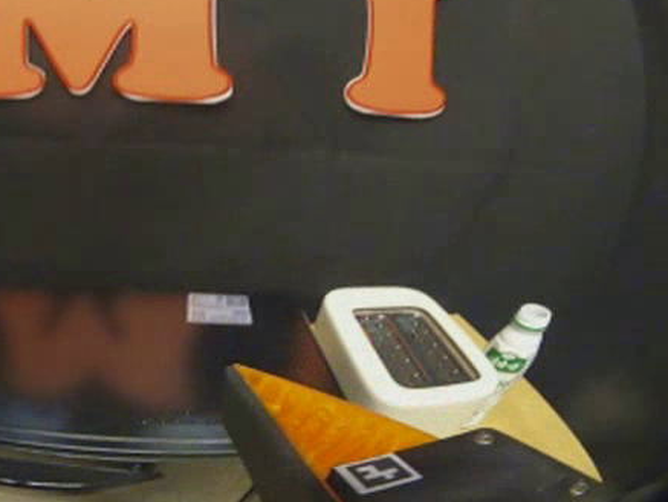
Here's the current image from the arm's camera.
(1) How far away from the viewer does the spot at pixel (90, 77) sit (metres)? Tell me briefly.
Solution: Looks like 0.482 metres.
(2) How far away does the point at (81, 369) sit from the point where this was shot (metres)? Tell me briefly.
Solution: I'd say 0.299 metres.
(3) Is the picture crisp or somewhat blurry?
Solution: Somewhat blurry.
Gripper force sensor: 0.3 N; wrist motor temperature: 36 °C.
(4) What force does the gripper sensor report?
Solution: 0.3 N.
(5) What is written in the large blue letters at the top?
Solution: The large letters are orange, not blue.
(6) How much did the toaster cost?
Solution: Can't tell from the photo.
